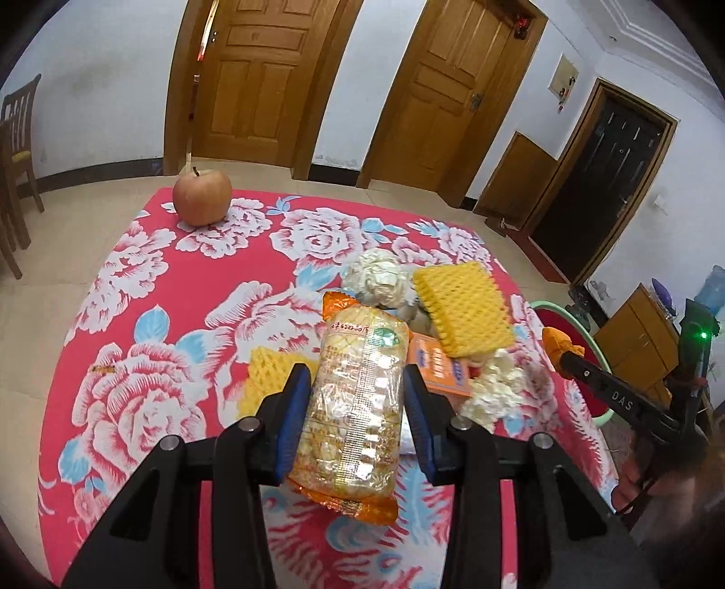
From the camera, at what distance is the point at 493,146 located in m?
1.848

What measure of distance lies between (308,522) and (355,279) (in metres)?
0.188

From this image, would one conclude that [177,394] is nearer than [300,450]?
No

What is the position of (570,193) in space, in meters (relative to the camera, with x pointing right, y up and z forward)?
(2.124, 1.067, 2.051)

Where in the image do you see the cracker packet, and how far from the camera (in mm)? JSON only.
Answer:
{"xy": [358, 399], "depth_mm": 103}

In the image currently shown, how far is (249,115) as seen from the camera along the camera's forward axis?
1.469 meters

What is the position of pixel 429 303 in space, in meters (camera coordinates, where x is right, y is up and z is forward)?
(0.052, -0.003, 0.203)

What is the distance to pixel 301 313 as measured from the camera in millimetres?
234

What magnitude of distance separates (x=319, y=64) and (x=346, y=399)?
1881 millimetres

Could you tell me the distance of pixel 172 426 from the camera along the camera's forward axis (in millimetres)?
133

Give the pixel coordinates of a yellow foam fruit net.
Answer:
[461,308]

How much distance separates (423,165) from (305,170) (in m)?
1.044

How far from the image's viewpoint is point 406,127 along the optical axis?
1.814m

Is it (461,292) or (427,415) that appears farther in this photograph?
(461,292)

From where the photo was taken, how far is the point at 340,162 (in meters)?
1.708

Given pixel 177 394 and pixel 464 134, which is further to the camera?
pixel 464 134

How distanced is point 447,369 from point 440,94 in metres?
2.247

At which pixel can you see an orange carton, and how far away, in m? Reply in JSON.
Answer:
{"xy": [439, 367], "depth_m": 0.176}

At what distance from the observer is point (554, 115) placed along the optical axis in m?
1.619

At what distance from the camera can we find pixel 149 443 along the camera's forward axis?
4.64 inches
